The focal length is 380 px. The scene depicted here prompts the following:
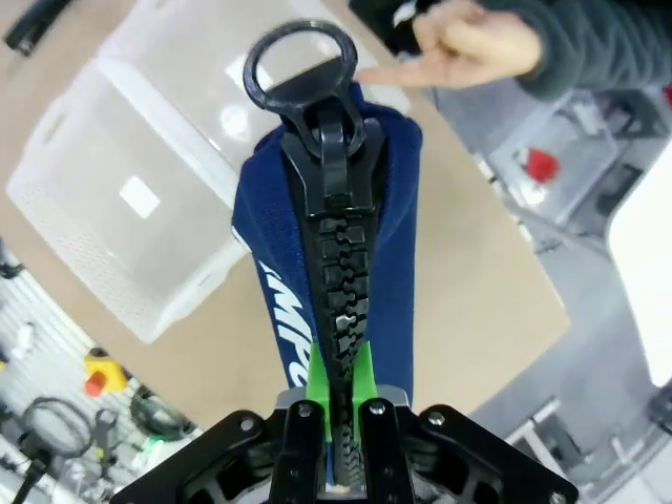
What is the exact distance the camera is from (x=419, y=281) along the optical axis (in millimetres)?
526

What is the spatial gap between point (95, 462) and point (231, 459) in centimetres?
94.6

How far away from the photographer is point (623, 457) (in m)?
1.658

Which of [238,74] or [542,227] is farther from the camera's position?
[542,227]

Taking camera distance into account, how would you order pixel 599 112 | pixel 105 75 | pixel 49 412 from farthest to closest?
pixel 599 112 > pixel 49 412 > pixel 105 75

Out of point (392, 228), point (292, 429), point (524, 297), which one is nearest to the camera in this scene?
point (292, 429)

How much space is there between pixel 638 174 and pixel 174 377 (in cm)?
202.3

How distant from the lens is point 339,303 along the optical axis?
11.5cm

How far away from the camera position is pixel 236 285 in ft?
1.632

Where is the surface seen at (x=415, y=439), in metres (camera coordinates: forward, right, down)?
(0.093, 0.020, 0.048)

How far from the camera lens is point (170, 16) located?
35.9cm

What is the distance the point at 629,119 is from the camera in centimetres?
131.3

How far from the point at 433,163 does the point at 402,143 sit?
14.54 inches

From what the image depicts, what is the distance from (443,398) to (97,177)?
2.069 feet

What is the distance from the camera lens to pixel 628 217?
16.32 inches

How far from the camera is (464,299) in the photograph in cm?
54.2

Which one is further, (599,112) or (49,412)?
(599,112)

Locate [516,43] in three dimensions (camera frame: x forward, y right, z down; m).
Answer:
(0.221, 0.125, -0.154)

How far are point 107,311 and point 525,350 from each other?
67.6 cm

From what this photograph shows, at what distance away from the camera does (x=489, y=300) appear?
1.799 ft

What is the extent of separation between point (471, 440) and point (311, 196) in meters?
0.081

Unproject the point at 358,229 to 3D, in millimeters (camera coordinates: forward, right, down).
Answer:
(112, 5, -9)

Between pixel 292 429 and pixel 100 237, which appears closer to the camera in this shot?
pixel 292 429
